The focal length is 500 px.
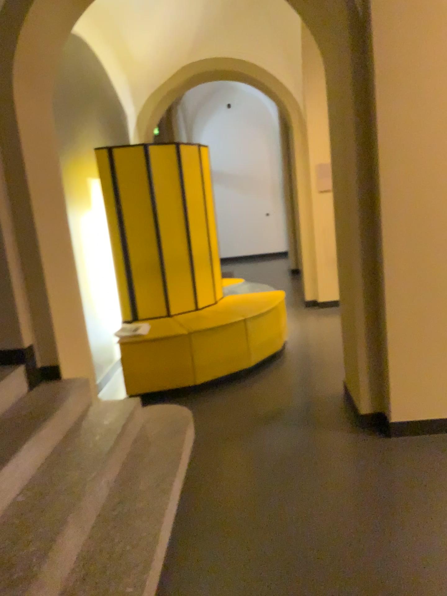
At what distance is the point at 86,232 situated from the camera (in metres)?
4.22

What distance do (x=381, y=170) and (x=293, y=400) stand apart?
170 cm

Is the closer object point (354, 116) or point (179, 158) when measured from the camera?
point (354, 116)

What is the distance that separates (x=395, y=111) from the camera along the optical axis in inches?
99.7

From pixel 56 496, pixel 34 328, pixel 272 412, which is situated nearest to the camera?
pixel 56 496

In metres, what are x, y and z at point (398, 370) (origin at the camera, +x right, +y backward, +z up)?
(0.98, -2.79, -0.44)

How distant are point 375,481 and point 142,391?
6.07ft

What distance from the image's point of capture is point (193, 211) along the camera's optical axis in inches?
173

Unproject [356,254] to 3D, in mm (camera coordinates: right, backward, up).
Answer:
(755, -2828, 213)

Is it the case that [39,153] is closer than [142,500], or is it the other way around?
[142,500]

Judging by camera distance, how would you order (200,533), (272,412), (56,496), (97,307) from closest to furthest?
(56,496)
(200,533)
(272,412)
(97,307)

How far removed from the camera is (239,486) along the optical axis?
100 inches

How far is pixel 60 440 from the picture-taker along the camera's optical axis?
101 inches

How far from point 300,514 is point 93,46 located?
4064mm

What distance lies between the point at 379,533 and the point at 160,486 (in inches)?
38.9

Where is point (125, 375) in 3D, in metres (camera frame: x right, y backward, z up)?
(-0.71, -3.66, -0.61)

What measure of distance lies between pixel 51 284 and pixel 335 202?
1.79 m

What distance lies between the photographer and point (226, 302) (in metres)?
4.38

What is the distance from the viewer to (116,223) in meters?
4.09

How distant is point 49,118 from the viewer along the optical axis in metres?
3.19

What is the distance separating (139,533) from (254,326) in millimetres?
2275

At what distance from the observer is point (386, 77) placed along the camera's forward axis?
98.7 inches
